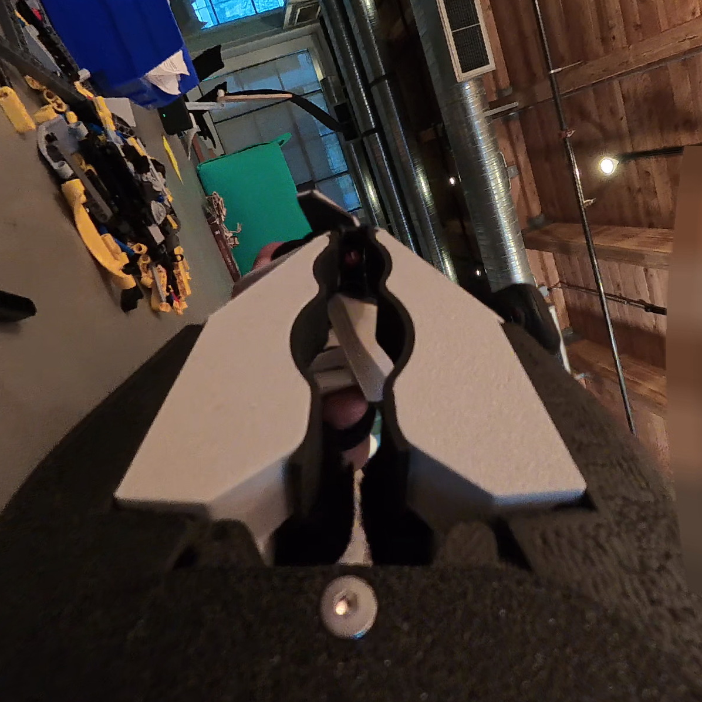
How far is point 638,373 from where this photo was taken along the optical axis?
3.982 m

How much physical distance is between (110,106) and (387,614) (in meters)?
0.441

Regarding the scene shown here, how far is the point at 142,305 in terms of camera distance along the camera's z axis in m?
0.364

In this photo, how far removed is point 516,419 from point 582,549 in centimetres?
2.0

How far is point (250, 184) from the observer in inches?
54.23

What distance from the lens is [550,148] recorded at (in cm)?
385.5

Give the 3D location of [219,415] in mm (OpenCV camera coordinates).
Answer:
(-21, 9, 79)

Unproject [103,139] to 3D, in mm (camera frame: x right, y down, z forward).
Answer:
(-179, -155, 324)

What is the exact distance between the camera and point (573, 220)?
4.057 meters

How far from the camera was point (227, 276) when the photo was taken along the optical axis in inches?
42.66

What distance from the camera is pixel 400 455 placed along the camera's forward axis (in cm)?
7.6

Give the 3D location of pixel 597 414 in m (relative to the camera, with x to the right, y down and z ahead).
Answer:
(0.040, 0.009, 0.078)

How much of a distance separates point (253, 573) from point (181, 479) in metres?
0.020

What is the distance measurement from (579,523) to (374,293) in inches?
3.34

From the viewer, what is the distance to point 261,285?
106 mm

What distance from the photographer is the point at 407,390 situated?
0.082m
